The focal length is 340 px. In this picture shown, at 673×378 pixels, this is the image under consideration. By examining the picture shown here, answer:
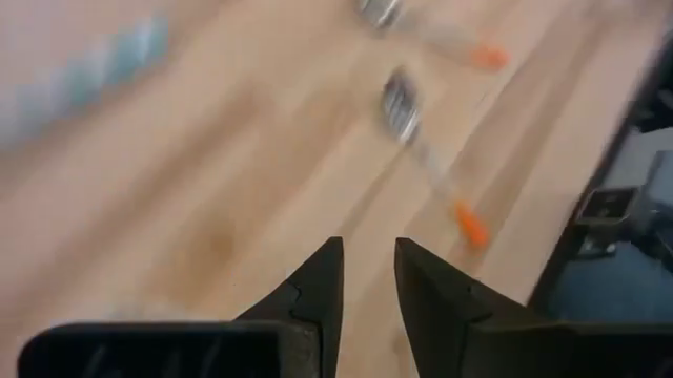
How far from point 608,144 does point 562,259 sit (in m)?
0.16

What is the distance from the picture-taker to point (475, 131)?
0.33 meters

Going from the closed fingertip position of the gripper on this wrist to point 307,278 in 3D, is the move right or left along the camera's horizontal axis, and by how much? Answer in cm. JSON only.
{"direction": "left", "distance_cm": 1.7}

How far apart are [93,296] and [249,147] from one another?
14.1 centimetres

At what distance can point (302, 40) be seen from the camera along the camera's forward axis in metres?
0.28

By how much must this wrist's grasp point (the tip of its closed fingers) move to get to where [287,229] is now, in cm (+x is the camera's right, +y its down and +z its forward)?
(-5.0, 0.9, 15.0)

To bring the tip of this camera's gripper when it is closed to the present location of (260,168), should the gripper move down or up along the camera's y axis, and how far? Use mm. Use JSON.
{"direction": "up", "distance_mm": 37}

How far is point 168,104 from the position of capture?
242 millimetres

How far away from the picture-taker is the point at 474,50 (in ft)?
1.12

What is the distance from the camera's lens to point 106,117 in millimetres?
228

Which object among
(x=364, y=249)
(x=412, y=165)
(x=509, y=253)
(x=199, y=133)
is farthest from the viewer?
(x=509, y=253)

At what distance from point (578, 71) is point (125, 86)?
1.497ft

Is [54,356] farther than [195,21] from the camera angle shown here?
No

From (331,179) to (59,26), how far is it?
21.2 cm

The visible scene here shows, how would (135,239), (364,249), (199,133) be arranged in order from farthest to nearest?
(364,249) > (199,133) > (135,239)

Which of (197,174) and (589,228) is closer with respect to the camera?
(197,174)

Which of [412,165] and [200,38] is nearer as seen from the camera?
[200,38]

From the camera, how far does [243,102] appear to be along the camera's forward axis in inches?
10.21

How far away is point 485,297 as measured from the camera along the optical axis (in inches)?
2.66

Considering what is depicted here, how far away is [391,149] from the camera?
0.30m

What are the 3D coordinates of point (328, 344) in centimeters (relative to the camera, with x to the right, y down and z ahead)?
(-0.2, 2.8, 6.3)

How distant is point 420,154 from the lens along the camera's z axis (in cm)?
30.5

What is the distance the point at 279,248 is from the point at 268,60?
0.485ft

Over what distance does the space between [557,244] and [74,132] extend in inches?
16.84

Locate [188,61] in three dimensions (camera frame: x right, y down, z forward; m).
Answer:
(-0.111, -0.096, 0.249)

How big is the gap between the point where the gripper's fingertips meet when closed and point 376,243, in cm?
17.5

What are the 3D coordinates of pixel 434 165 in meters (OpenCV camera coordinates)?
(0.086, -0.024, 0.309)
